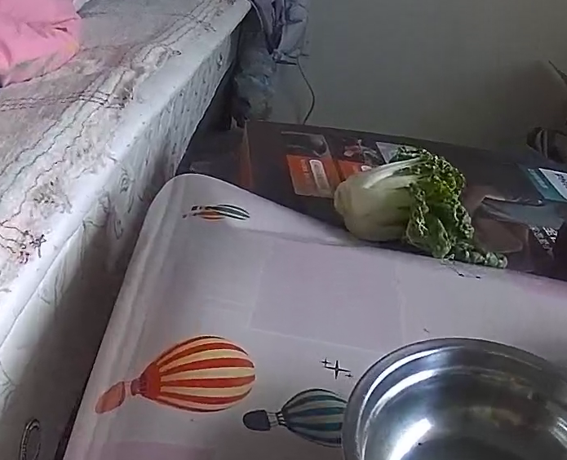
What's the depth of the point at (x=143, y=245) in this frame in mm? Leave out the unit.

507

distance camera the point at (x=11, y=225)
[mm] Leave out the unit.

374

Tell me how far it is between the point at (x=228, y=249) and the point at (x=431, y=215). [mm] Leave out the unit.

201

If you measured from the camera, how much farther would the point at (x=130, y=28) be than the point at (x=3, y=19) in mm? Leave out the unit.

254

